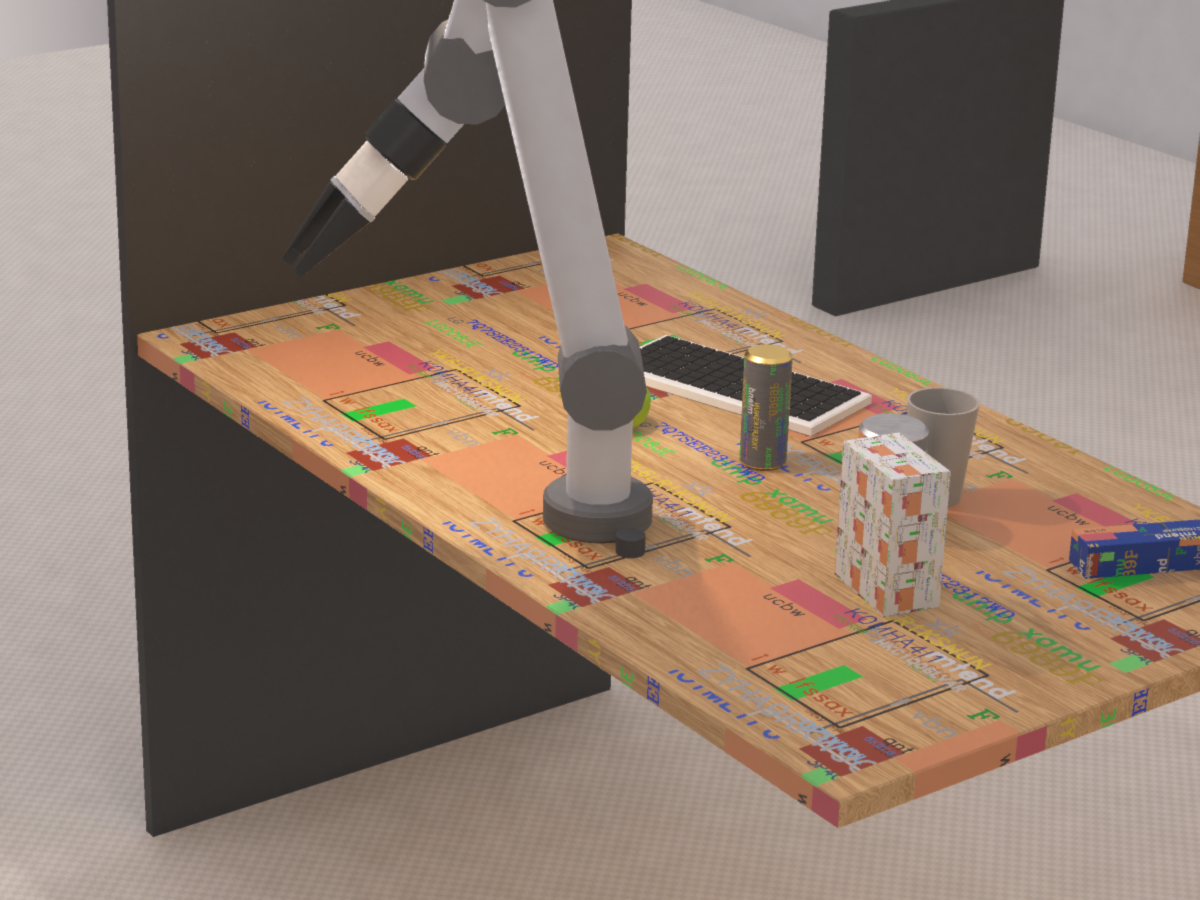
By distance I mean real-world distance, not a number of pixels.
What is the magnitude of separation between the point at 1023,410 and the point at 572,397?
2471 millimetres

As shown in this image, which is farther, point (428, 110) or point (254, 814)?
point (254, 814)

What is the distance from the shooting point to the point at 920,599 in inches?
106.44

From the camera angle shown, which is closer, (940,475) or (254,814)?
(940,475)

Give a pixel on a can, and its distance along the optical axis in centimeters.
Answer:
(765, 407), 298.4 centimeters

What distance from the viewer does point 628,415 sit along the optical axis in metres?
2.785

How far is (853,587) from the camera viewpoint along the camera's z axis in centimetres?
274.4

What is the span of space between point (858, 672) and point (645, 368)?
756 millimetres

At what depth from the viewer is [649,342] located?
3.336 m

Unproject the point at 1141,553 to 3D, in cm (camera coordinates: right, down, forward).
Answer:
(55.8, 10.7, 278.8)

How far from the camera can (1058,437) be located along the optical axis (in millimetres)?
4987

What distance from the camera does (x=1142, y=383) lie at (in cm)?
524.5

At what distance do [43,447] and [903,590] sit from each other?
249.9 centimetres

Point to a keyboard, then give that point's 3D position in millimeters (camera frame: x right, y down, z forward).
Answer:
(724, 384), at (147, -78, 3207)

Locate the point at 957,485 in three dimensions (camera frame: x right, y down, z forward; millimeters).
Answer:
(387, 38, 2933)

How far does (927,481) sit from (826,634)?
180mm

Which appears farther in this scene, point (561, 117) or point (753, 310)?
point (753, 310)

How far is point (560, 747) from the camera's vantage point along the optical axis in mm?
3887

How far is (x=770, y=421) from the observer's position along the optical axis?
299.1cm
